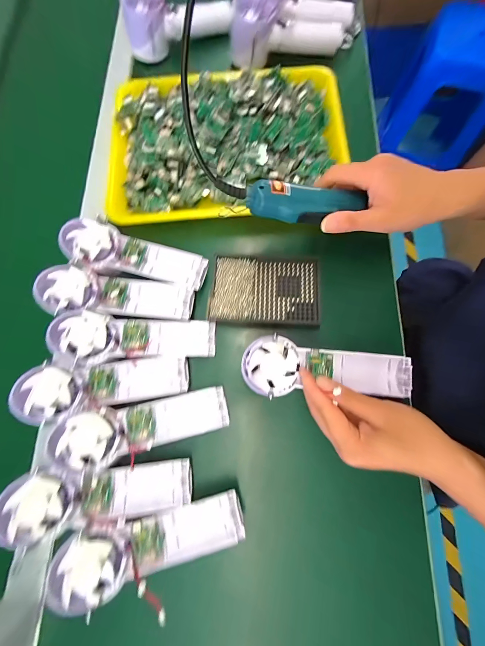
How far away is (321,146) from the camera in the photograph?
35.6 centimetres

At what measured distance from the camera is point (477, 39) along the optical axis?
0.787 meters

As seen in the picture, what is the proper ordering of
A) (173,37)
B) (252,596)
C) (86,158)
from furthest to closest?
(86,158) > (252,596) > (173,37)

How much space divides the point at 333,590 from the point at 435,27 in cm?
163.7

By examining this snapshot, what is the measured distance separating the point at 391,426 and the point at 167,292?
0.895ft

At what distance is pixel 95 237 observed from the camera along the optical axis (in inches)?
12.59

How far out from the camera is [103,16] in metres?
0.947

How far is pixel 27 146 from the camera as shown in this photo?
2.542ft

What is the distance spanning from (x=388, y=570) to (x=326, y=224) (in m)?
0.814

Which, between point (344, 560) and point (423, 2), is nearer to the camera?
point (344, 560)

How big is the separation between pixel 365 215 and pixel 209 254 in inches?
8.29

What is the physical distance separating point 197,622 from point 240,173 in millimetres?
745

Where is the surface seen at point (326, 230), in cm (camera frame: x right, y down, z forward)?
(9.2, -10.1, 28.2)

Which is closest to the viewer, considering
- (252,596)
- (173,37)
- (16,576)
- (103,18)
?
(16,576)

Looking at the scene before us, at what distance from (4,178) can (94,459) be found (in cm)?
99.0

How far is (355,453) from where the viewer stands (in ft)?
0.742

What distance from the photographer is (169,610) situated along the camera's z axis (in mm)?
463

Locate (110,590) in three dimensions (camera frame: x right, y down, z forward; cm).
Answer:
(-12.4, 25.1, 24.1)

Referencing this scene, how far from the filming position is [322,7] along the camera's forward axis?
42.0 cm

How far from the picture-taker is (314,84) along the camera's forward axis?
0.386 m

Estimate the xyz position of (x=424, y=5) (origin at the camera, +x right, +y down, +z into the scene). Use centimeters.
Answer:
(72.9, -127.0, 103.1)

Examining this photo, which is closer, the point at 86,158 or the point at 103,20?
the point at 86,158

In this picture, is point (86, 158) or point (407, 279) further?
point (86, 158)
